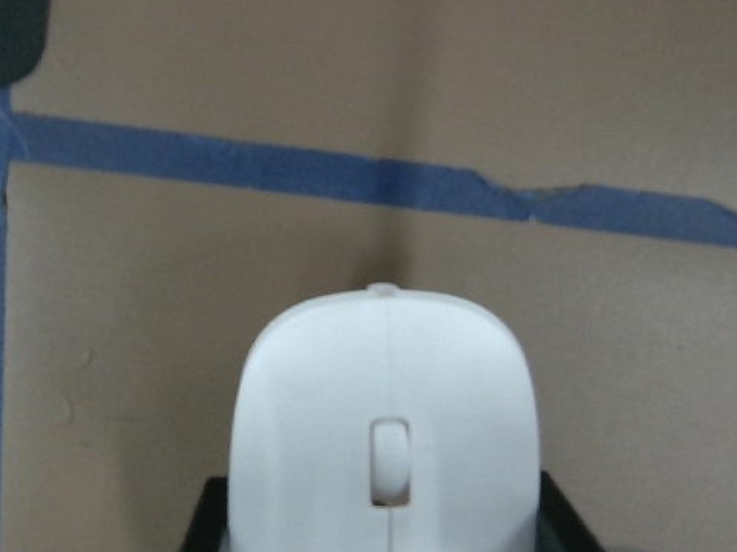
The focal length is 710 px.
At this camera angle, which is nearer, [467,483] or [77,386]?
[467,483]

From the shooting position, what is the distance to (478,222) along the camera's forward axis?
15.7 cm

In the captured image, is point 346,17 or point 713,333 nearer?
point 346,17

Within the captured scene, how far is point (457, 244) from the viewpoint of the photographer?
15.8cm

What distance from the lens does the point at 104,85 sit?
14.0 centimetres

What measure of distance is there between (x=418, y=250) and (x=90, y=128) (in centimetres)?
7.4

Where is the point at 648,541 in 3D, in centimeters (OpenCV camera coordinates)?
(7.0, 6.6, 18.4)

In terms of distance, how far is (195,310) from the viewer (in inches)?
6.11

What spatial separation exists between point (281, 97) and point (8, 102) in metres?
0.055

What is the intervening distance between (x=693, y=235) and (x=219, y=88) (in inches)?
4.28

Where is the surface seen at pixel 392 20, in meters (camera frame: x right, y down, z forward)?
(0.005, -0.052, 0.143)

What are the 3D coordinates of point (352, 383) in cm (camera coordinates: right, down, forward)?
(-0.3, 1.9, 12.9)

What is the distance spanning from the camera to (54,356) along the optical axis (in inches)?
6.09

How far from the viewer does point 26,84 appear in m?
0.138

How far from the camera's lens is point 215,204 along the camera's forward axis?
5.88 inches

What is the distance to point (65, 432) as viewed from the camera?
160 mm

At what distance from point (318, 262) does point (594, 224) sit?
6.2 centimetres

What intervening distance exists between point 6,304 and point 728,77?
0.162 m

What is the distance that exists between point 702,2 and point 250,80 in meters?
0.095

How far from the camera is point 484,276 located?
16.1 centimetres

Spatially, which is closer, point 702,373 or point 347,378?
point 347,378
